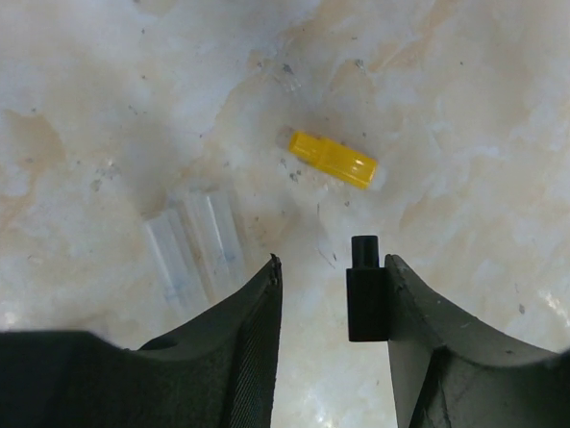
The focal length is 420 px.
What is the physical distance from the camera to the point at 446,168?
0.610 ft

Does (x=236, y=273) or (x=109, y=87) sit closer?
(x=109, y=87)

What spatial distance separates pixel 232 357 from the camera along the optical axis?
7.2 cm

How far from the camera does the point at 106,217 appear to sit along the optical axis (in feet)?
0.516

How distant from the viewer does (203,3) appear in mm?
147

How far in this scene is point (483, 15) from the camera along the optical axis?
0.564 ft

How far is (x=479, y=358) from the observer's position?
0.060 meters

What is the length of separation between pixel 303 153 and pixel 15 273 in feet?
0.357

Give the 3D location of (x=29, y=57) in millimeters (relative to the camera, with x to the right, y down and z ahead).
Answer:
(-80, -49, 140)

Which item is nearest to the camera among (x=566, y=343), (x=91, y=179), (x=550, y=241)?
(x=91, y=179)

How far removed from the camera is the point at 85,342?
0.039m

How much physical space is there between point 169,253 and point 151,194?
0.023m

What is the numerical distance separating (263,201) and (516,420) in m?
0.133

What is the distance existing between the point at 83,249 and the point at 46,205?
19 mm

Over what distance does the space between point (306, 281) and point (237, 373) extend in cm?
11.0

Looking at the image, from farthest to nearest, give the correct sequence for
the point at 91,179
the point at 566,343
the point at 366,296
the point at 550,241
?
1. the point at 566,343
2. the point at 550,241
3. the point at 91,179
4. the point at 366,296

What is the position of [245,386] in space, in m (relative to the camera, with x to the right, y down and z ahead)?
(-0.007, 0.033, 0.080)

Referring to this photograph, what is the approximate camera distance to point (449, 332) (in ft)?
0.256

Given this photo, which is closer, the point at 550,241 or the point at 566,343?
the point at 550,241

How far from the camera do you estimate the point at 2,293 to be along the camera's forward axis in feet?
0.510

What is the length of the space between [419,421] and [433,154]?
13.0 centimetres

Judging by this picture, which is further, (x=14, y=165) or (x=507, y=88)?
(x=507, y=88)

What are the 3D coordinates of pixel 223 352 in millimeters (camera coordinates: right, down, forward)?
(-10, 23, 72)
